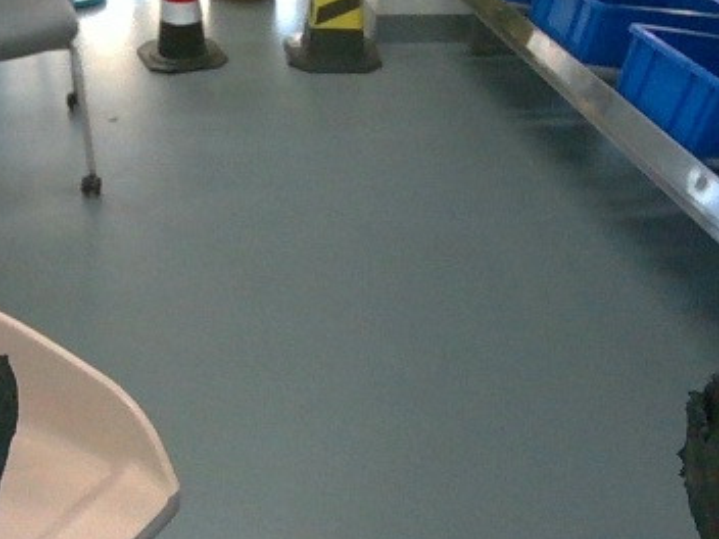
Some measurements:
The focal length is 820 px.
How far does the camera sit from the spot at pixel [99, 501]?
approx. 0.267 m

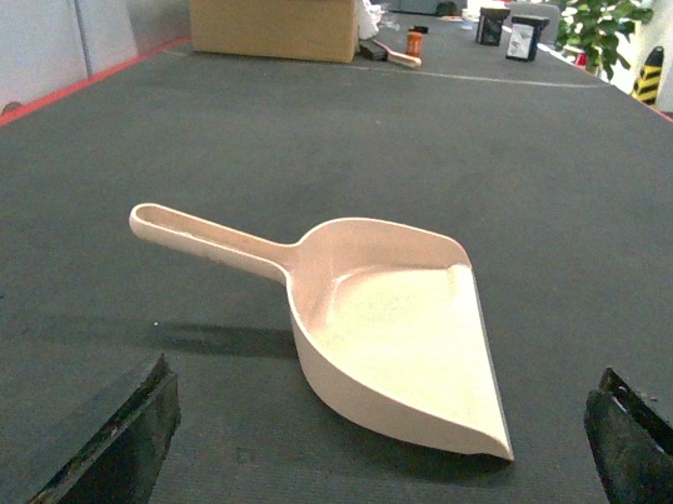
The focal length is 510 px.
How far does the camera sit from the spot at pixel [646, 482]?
approx. 0.080 m

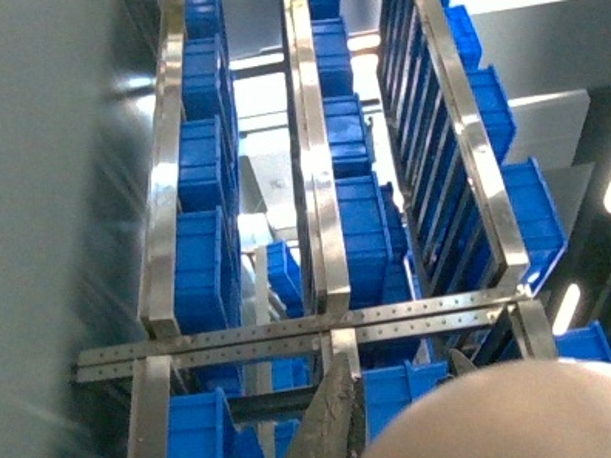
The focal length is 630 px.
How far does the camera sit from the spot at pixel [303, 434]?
approx. 0.091 m

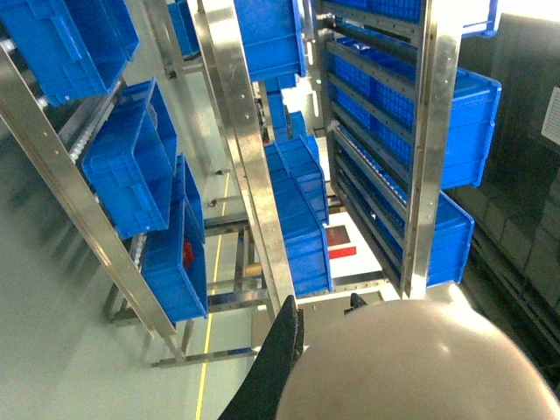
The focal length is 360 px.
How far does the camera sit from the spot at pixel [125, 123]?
approx. 1.280 m

